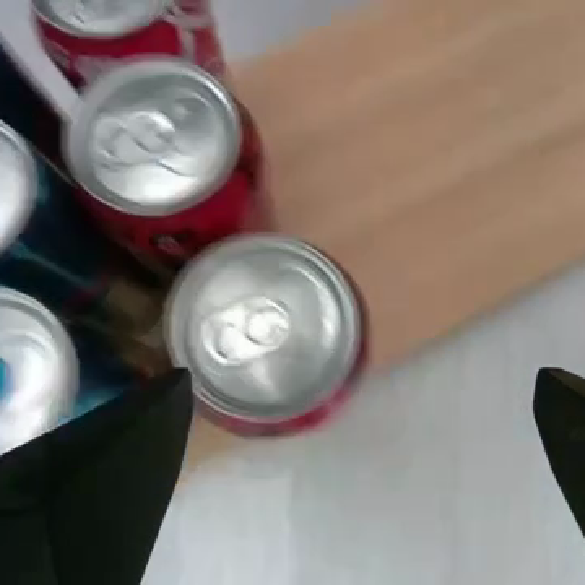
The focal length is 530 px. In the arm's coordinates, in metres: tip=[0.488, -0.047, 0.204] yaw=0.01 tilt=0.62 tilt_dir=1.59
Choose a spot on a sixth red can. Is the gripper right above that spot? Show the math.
Sixth red can: at (262, 330)
Where the gripper would land: (348, 402)
Error right in the image ≈ -0.024 m
Error up in the image ≈ 0.020 m
Image right, in the arm's axes = (cos(yaw), sin(yaw)) = (cos(0.01), sin(0.01)) = (1.000, 0.010)
Image up, in the arm's axes = (-sin(yaw), cos(yaw)) = (-0.010, 1.000)
Move = error right * image right + error up * image up = -0.024 * (1.000, 0.010) + 0.020 * (-0.010, 1.000) = (-0.024, 0.020) m
New position = tip + move = (0.488, -0.047) + (-0.024, 0.020) = (0.464, -0.027) m
Distance to move = sqrt((-0.024)^2 + 0.020^2) = 0.031 m
Lined up (within 0.02 m)? 0.031 >= 0.02, so no
